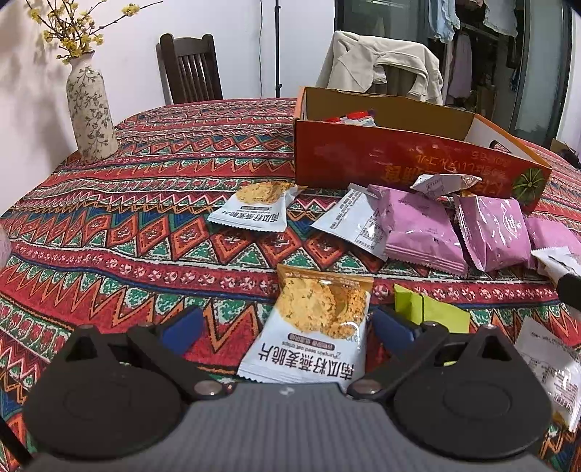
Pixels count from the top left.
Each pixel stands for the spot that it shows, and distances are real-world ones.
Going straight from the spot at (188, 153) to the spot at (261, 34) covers 157 cm.
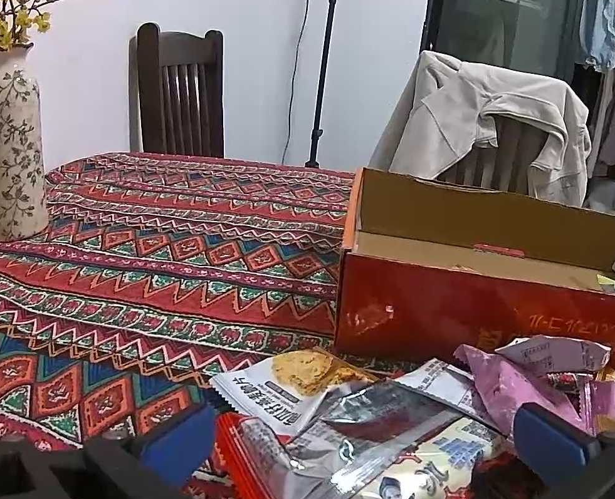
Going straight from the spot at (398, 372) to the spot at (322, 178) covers 44 cm.
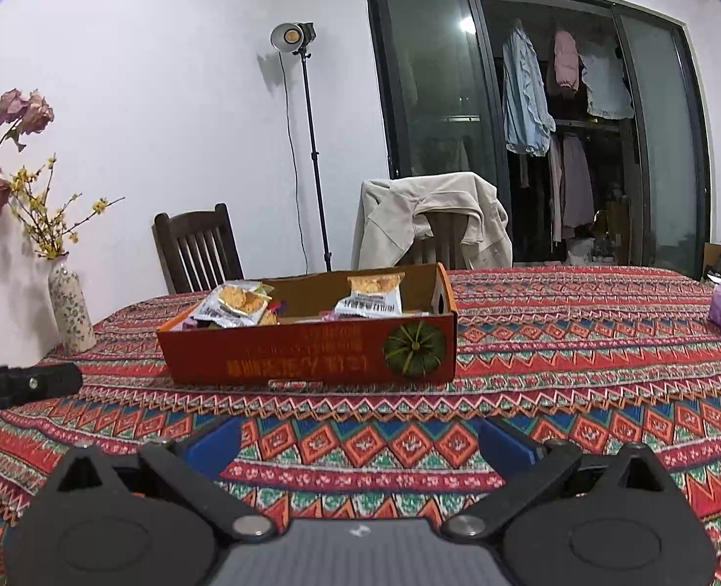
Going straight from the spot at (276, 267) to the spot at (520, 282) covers 132 cm.
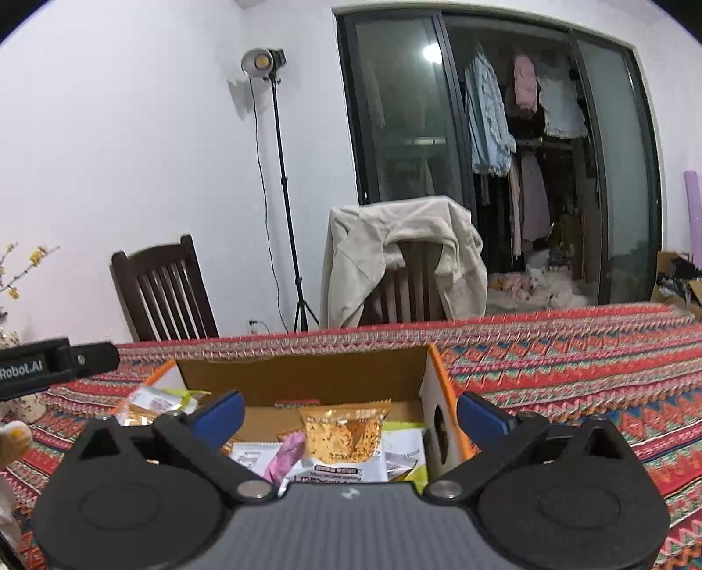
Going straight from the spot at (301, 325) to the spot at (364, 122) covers 128 cm.
